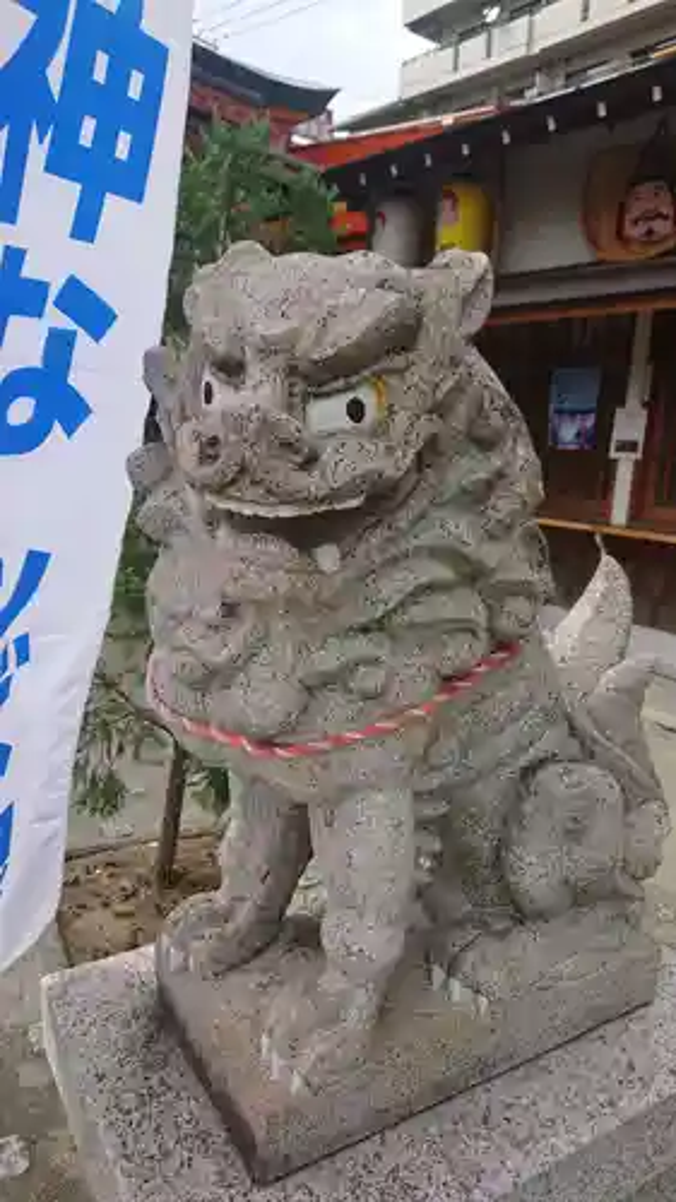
End to end, the stone komainu statue spans about 65 cm.
For the stone komainu statue, the width is 42 cm.
